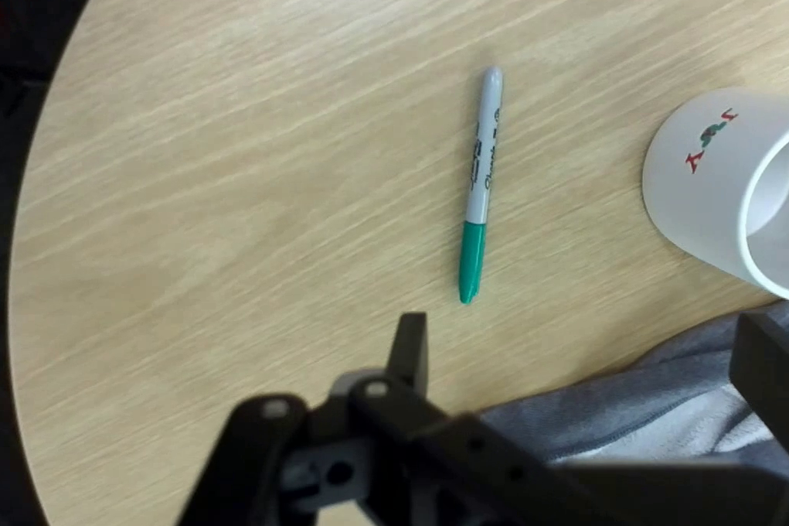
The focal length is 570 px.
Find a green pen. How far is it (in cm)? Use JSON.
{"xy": [479, 183], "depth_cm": 31.9}
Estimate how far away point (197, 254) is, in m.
0.328
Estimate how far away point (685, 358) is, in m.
0.361
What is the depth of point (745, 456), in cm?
38.8
